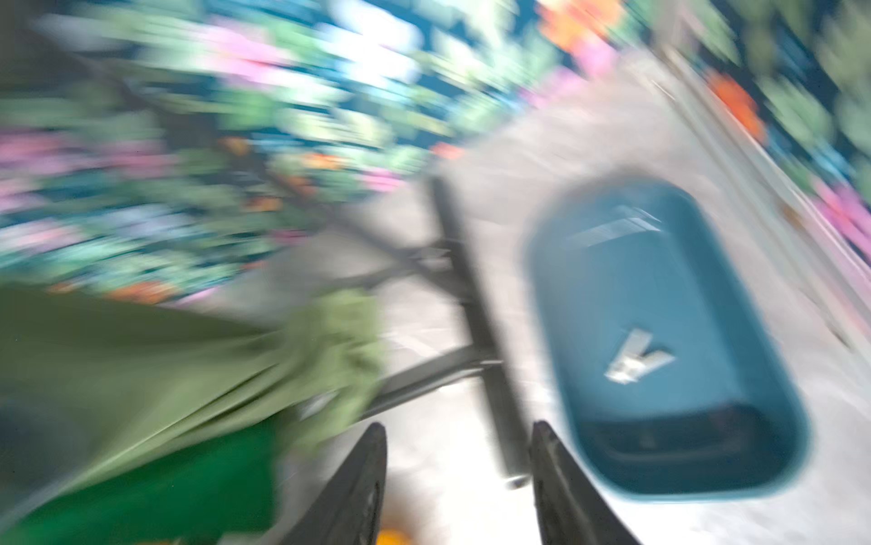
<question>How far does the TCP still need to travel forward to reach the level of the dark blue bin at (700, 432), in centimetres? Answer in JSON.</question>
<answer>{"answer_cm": 12.1}</answer>
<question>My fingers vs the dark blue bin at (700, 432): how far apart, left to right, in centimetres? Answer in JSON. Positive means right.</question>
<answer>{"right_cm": 22.2}</answer>
